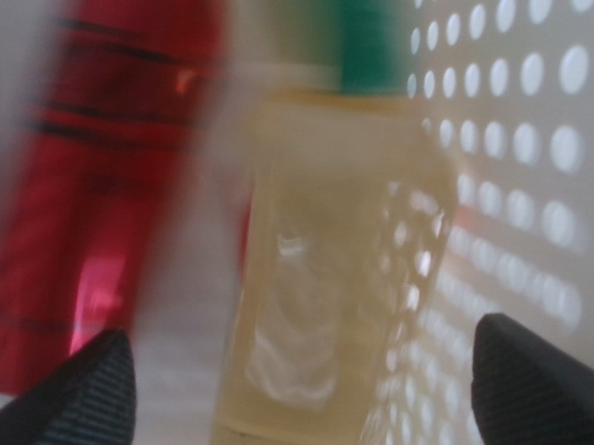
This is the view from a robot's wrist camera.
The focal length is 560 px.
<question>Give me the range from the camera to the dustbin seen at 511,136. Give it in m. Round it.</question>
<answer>0.22 m</answer>
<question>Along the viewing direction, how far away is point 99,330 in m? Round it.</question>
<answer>0.21 m</answer>
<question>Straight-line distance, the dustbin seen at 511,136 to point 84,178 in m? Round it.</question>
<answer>0.16 m</answer>
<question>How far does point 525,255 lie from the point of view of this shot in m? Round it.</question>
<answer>0.23 m</answer>
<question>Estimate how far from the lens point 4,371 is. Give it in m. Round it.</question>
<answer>0.20 m</answer>
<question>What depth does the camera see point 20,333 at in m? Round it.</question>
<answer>0.20 m</answer>
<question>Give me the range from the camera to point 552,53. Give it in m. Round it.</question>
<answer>0.22 m</answer>
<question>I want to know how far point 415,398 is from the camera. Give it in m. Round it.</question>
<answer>0.24 m</answer>
